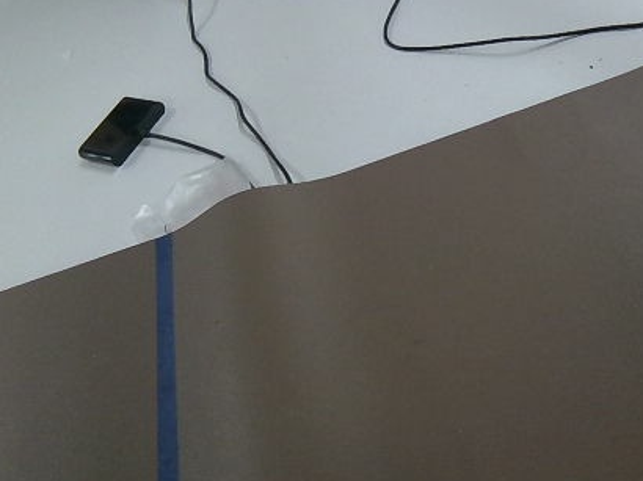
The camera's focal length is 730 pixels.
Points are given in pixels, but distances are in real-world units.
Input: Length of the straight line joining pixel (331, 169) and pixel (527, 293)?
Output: 10.4 in.
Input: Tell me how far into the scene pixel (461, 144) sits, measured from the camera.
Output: 15.3 in.
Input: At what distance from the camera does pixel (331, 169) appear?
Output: 22.0 in.
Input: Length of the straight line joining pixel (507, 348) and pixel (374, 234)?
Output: 3.7 in.
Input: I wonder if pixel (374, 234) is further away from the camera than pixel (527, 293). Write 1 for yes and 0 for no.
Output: 1
